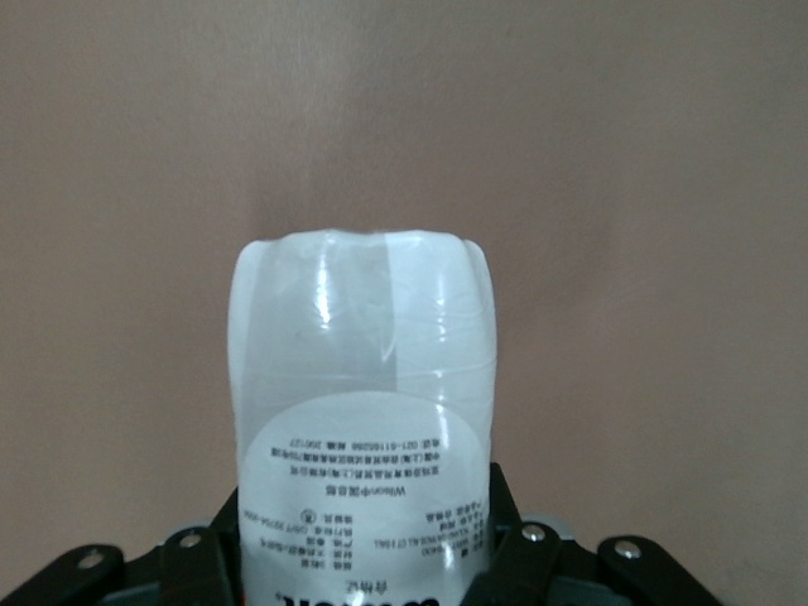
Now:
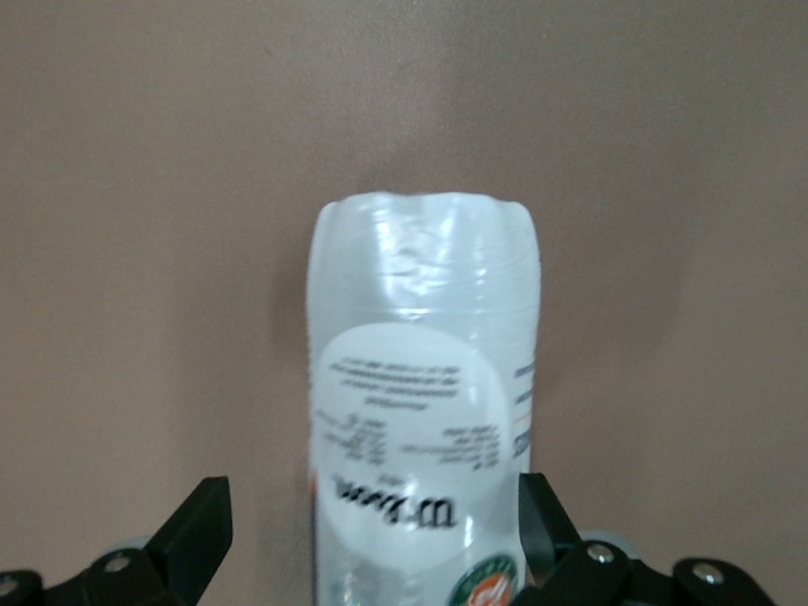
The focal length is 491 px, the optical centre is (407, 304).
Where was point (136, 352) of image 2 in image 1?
[65, 426]
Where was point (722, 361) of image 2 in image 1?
[619, 364]
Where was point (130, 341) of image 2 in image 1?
[57, 416]
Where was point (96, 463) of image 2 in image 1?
[37, 540]
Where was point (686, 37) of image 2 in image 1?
[554, 74]
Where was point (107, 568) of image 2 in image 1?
on the gripper
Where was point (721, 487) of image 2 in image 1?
[629, 475]
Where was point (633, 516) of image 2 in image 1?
[557, 511]
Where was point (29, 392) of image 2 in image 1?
out of view
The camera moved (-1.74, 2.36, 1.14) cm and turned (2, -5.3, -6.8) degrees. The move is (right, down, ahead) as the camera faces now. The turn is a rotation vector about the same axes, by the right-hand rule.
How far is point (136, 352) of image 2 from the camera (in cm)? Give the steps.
Match in image 1: (65, 426)
Lens distortion: small
Corrected for the turn = (65, 426) rotated by (-2, 5.3, 6.8) degrees = (114, 400)
Shift in y = 400 - 352 = 48 px
Pixels from centre = 400 - 304 = 96 px
Depth = (focal length · move down - pixels from centre · move ahead) / shift = (491 · 2.36 - 96 · 1.14) / 48 = (1158.76 - 109.44) / 48 = 1049.32 / 48 = 21.9 cm
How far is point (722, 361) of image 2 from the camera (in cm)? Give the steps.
Match in image 1: (619, 364)
Lens distortion: small
Corrected for the turn = (619, 364) rotated by (-2, 5.3, 6.8) degrees = (666, 413)
Shift in x = 666 - 722 = -56 px
Pixels from centre = 666 - 407 = 259 px
Depth = (focal length · move right - pixels from centre · move ahead) / shift = (491 · (-1.74) - 259 · 1.14) / (-56) = (-854.34 - 295.26) / (-56) = -1149.6 / (-56) = 20.5 cm
